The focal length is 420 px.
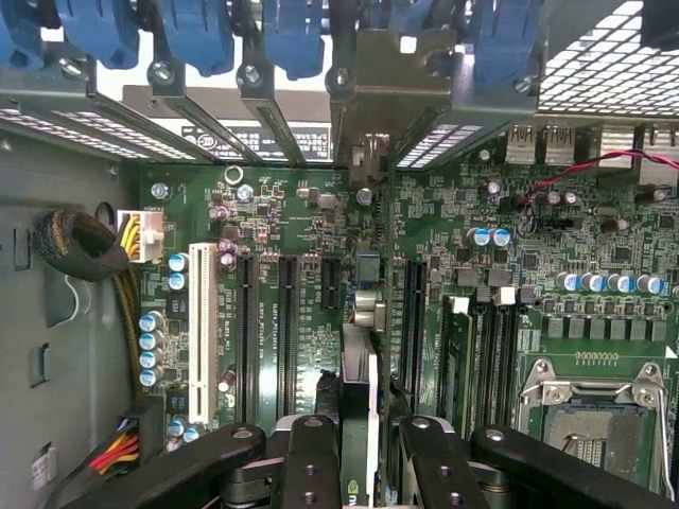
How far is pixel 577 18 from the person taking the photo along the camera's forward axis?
0.292 ft

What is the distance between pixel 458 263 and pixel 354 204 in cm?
5.9

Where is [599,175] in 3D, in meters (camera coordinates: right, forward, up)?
(0.122, 0.194, 0.039)

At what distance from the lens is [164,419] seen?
0.21 metres

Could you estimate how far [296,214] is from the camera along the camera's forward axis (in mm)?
204

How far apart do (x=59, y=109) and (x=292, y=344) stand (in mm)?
139

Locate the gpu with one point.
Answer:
(359, 372)

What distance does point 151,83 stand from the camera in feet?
0.31

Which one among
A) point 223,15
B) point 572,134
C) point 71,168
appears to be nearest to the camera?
point 223,15

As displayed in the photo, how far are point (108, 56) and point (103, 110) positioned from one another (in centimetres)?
2.6

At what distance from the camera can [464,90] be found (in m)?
0.09

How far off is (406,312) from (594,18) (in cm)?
14.1

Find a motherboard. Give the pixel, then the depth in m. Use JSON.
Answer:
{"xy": [276, 255], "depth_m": 0.205}

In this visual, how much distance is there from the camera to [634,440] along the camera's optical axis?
212 millimetres

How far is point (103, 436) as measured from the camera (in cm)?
18.9

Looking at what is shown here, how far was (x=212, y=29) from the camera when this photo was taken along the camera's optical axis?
80mm

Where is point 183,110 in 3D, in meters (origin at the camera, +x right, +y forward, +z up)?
(-0.040, 0.108, 0.039)

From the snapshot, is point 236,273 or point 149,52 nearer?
point 149,52

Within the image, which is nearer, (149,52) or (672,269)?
(149,52)
